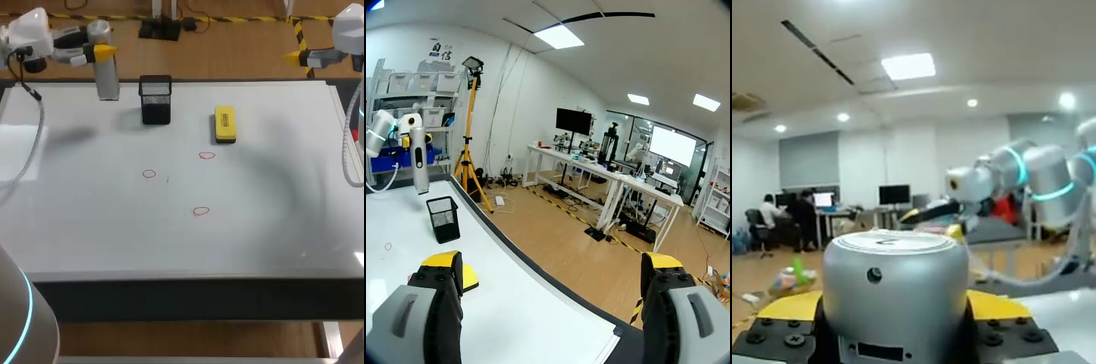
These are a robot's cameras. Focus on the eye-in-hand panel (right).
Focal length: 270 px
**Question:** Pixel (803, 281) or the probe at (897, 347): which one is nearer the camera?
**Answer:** The probe at (897, 347) is closer to the camera.

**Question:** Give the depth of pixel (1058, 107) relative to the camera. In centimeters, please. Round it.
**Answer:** That's 486 centimeters.

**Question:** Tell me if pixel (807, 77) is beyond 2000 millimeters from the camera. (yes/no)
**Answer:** yes

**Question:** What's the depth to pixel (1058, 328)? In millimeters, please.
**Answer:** Depth: 447 millimeters.

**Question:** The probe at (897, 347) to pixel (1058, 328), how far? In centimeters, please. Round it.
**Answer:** It comes to 54 centimeters.

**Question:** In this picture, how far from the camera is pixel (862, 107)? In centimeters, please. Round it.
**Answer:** It's roughly 439 centimeters from the lens.

